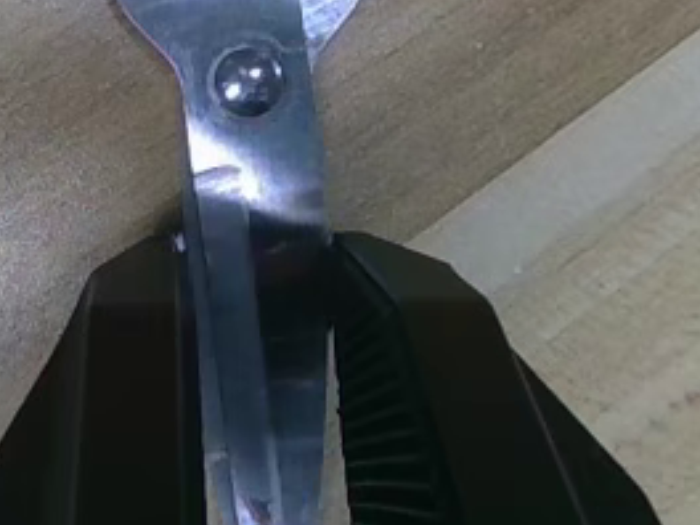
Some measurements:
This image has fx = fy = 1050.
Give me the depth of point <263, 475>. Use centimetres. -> Around 10.1 centimeters.
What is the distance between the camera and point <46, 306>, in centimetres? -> Around 10.1 centimeters.
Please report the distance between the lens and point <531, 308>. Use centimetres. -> Around 11.5 centimeters.
